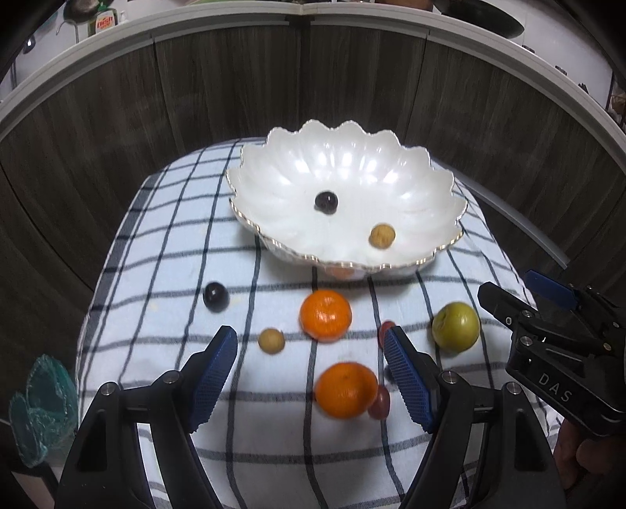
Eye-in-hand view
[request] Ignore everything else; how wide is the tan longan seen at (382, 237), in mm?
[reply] Close to 28 millimetres.
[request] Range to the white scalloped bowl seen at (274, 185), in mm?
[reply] 311 millimetres or so.
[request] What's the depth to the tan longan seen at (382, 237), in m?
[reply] Approximately 0.255 metres.
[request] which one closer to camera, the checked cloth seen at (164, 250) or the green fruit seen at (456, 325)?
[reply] Pretty sure it's the green fruit.
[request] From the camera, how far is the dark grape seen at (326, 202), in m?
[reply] Its depth is about 0.278 metres.
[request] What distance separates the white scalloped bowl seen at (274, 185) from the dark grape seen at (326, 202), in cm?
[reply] Best guess: 8.3 centimetres.
